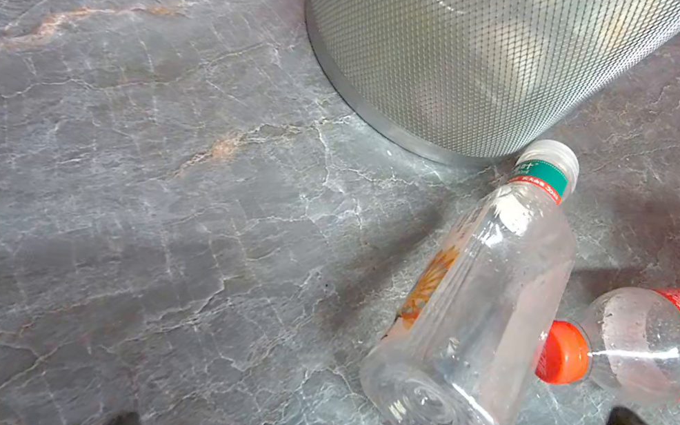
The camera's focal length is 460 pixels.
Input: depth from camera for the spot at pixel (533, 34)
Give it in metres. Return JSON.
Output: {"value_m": 0.230}
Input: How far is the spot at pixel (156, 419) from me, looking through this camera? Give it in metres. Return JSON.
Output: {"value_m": 0.208}
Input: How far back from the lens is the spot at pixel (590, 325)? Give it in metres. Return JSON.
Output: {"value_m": 0.281}
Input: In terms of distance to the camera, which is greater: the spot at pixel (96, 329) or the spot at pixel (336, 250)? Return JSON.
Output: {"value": "spot at pixel (336, 250)"}
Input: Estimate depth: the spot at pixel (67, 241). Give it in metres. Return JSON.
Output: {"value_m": 0.223}
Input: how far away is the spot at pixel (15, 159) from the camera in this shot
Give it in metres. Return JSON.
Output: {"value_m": 0.229}
